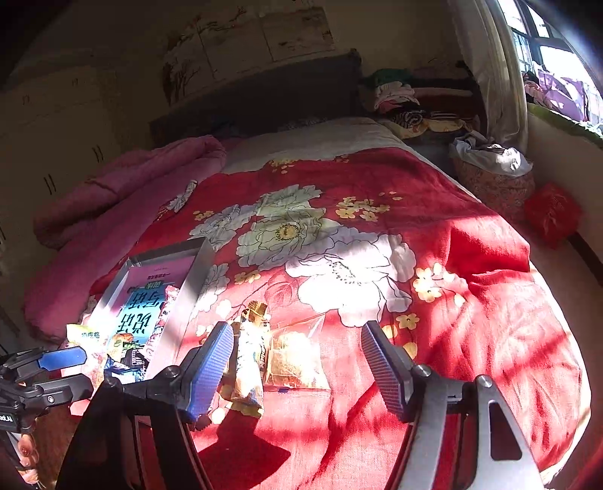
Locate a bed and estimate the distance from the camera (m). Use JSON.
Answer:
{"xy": [377, 234], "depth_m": 0.266}

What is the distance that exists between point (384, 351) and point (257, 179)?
2.070ft

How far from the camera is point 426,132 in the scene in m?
1.14

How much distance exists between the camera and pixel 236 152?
1208 millimetres

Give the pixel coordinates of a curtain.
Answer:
(494,75)

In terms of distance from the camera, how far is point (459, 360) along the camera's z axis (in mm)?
144

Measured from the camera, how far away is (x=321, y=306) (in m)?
0.23

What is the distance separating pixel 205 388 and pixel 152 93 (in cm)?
291.2

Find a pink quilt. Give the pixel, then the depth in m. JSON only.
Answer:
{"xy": [112, 196], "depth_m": 0.633}

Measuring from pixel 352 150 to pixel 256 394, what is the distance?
750 millimetres

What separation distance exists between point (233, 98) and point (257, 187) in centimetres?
179.9

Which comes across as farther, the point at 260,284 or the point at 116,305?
the point at 116,305

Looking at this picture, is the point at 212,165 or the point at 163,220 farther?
the point at 212,165

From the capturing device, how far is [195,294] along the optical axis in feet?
0.99

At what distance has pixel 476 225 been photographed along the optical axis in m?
0.21

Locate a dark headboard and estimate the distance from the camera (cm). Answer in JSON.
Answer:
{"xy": [263, 98], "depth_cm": 166.1}

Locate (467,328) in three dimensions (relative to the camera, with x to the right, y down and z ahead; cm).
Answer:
(15.5, 5.9, 16.4)

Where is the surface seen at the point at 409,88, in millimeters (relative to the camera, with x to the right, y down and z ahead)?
(752, -1186, 1096)

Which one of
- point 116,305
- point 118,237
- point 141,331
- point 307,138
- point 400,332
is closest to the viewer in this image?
point 400,332

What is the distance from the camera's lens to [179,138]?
1885 mm

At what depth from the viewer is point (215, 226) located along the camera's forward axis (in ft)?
1.48
